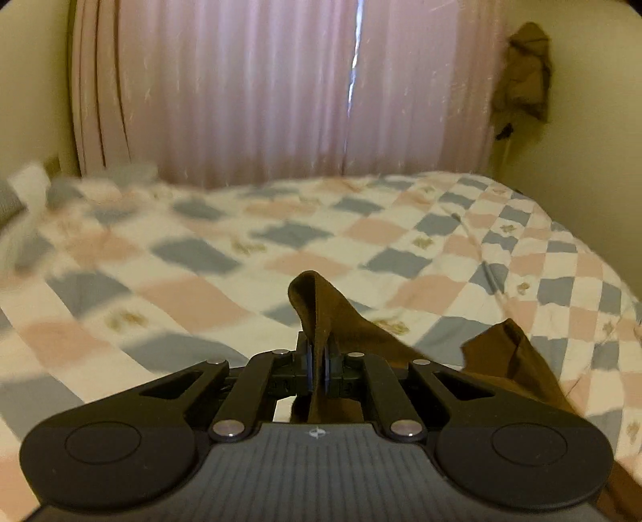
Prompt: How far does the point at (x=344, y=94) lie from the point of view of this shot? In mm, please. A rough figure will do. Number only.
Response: 1425

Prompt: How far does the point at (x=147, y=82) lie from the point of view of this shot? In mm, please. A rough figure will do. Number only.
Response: 1061

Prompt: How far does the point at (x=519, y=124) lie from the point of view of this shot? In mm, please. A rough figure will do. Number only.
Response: 1704

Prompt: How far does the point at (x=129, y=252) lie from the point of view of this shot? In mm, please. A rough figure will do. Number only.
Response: 546

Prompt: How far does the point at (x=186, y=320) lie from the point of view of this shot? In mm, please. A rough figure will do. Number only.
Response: 472

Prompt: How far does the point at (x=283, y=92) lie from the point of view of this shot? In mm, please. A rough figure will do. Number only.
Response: 1334

